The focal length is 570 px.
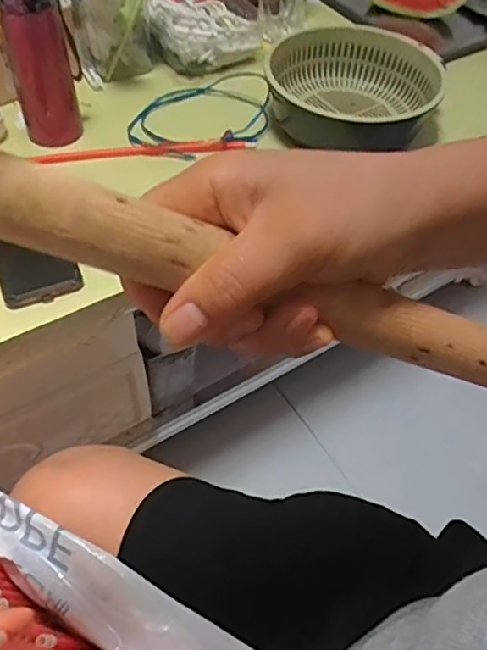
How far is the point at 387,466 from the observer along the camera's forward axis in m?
1.503

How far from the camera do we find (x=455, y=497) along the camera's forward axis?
146.7 centimetres

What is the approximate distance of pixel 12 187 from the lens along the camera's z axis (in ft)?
0.605

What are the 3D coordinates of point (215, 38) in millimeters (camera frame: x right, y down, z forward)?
(-41, -424, 832)

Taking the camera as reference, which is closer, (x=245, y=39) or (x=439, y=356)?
(x=439, y=356)

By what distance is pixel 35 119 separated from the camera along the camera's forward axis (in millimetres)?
693

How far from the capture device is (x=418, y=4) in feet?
3.156

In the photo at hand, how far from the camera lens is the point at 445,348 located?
253 mm

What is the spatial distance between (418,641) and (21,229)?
27.8 centimetres

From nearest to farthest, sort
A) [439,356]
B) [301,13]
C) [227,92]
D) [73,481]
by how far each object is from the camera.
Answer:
1. [439,356]
2. [73,481]
3. [227,92]
4. [301,13]

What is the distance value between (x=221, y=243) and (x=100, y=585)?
317 millimetres

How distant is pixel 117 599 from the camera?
41.9cm

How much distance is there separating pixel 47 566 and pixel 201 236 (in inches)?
13.14

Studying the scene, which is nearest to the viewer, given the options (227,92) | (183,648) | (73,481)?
(183,648)

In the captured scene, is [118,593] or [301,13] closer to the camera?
[118,593]

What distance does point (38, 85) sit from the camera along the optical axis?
0.665 metres

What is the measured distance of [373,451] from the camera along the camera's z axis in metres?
1.488

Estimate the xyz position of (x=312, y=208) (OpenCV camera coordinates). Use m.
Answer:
(0.024, -0.041, 0.200)

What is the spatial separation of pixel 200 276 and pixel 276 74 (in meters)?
0.599

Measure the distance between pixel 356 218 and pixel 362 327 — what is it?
0.050 m

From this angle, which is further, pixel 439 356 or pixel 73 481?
pixel 73 481

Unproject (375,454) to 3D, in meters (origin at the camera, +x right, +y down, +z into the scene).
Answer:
(0.343, 0.335, 1.492)

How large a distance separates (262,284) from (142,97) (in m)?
0.713
